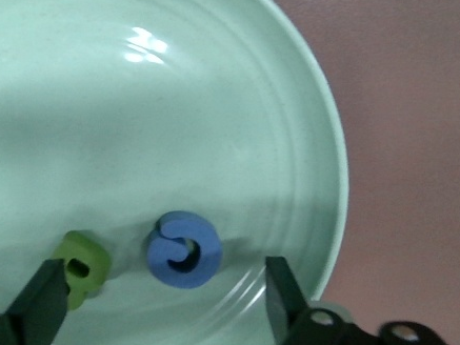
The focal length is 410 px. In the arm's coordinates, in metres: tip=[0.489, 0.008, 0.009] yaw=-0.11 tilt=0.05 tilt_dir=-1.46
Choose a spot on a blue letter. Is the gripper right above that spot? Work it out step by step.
Blue letter: at (184, 251)
Spot straight below the gripper: (165, 265)
Gap right in the image ≈ 0.009 m
Gap up in the image ≈ 0.005 m
Image right, in the arm's axes = (cos(yaw), sin(yaw)) = (cos(-0.11), sin(-0.11)) = (0.994, -0.110)
Image up, in the arm's axes = (-sin(yaw), cos(yaw)) = (0.110, 0.994)
Move = gap right × image right + gap up × image up = 0.009 × (0.994, -0.110) + 0.005 × (0.110, 0.994) = (0.009, 0.004) m
Goal = tip + move = (0.489, 0.008) + (0.009, 0.004) = (0.498, 0.012) m
Distance to move = √(0.009² + 0.004²) = 0.010 m
Lined up (within 0.02 m)? 0.010 < 0.02, so yes
